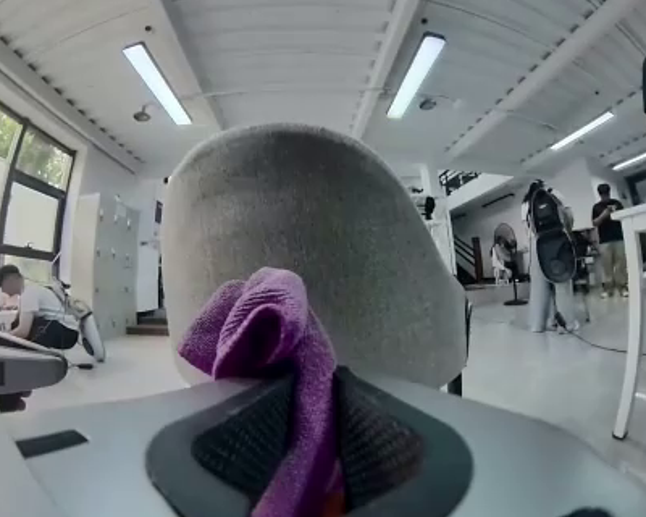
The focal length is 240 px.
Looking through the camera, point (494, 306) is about 3.8 metres away.
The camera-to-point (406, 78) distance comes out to 2.0 metres.
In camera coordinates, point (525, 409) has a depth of 0.9 metres.
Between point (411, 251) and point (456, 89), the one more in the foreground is point (411, 251).
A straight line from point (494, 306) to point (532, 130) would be 3.1 metres long.
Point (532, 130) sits 3.1 metres from the camera.
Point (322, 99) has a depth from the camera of 2.8 metres.
